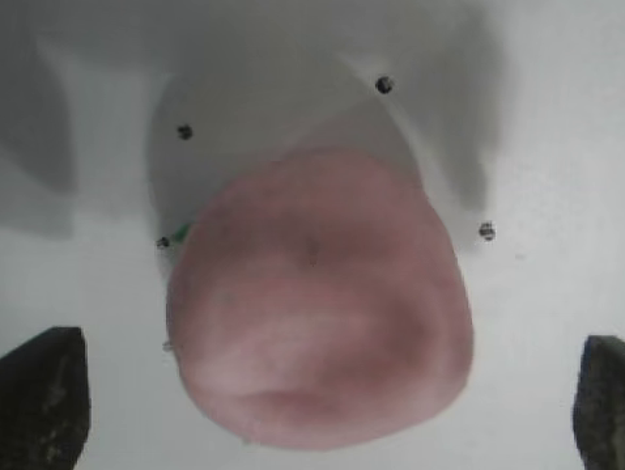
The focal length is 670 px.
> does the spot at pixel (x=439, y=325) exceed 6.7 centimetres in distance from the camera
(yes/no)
yes
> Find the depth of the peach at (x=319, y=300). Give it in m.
0.135
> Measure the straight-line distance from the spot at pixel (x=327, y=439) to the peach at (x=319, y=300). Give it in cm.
3.4
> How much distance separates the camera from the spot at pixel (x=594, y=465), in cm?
11.6
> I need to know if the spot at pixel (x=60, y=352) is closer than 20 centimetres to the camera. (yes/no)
yes
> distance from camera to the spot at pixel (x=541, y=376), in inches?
7.2
